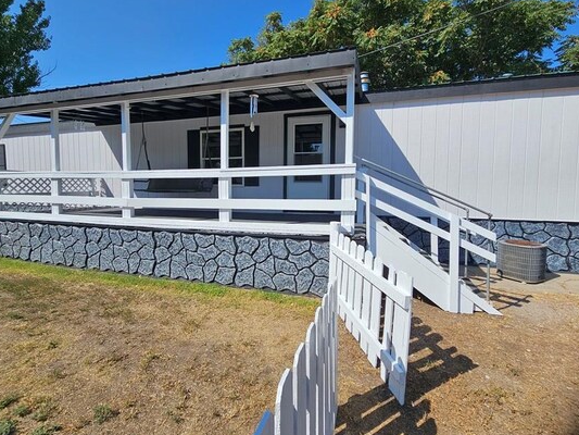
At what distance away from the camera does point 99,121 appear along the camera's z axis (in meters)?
8.66

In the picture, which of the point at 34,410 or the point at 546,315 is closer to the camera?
the point at 34,410

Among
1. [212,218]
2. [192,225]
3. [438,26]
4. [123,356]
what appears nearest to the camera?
[123,356]

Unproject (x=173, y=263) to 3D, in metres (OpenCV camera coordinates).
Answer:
(-1.80, 0.71, 5.32)

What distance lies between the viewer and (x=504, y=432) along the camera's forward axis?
2106mm

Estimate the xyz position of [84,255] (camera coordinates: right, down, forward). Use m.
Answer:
(-3.56, 0.64, 5.91)

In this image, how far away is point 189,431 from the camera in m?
2.11

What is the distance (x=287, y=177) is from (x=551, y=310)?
4.80 m

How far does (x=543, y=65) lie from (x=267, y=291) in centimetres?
1459

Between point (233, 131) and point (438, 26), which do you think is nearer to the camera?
point (233, 131)

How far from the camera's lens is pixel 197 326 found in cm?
366

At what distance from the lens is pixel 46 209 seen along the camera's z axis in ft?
28.3

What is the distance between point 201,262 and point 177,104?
3.59 meters

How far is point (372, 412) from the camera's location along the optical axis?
2.25m

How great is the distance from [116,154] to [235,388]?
8146mm

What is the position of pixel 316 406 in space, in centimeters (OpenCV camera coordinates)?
(12, 84, 158)

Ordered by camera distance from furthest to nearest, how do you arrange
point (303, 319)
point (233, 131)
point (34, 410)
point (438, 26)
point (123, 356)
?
point (438, 26) > point (233, 131) > point (303, 319) > point (123, 356) > point (34, 410)

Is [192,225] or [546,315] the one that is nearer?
[546,315]

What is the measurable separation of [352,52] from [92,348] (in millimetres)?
4149

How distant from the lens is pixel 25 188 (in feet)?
27.4

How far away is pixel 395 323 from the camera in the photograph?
2437 millimetres

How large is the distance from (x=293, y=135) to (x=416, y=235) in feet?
10.5

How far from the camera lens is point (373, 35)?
40.4 ft
